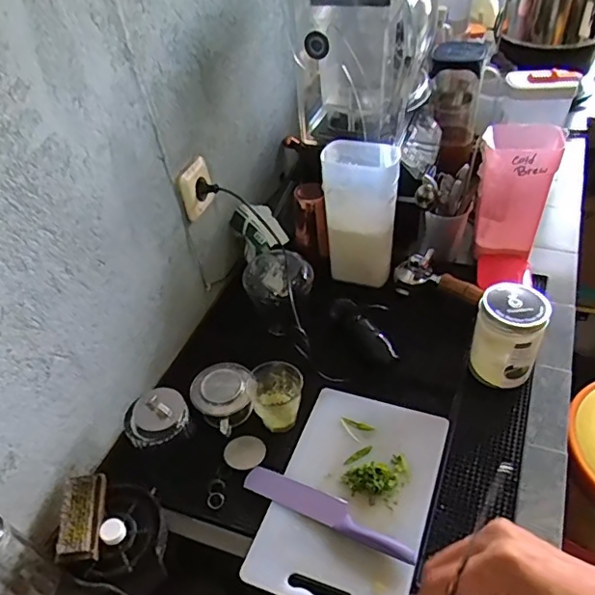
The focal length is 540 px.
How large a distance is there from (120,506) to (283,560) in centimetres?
22.1

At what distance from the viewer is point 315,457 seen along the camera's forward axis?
2.341 feet

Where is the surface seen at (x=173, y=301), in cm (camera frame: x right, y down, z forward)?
(-19.4, 0.7, 84.3)

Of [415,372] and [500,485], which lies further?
[415,372]

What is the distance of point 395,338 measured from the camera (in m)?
0.827

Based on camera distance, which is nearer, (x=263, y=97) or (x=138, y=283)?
(x=138, y=283)

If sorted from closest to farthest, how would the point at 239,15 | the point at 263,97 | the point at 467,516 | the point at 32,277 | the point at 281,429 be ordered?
1. the point at 32,277
2. the point at 467,516
3. the point at 281,429
4. the point at 239,15
5. the point at 263,97

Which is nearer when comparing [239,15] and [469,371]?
[469,371]

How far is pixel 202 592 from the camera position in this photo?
2.339 feet

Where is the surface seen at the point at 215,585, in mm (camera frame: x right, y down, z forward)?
(-113, 396, 715)

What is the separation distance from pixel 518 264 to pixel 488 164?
8.34 inches

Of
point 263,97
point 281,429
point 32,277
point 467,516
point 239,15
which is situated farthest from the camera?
point 263,97

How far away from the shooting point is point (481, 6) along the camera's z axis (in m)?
1.593

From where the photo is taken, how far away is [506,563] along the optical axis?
0.307 metres

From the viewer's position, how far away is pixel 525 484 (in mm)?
673

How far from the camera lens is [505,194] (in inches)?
36.23

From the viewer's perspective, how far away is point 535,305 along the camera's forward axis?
718mm

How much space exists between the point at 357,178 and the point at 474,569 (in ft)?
2.061

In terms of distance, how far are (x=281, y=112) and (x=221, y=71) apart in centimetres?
24.9

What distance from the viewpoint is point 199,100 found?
833mm

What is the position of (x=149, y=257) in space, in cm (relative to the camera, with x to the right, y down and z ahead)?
(-21.1, -5.6, 77.5)

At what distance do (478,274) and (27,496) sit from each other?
0.823 m

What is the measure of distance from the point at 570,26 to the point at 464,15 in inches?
14.06
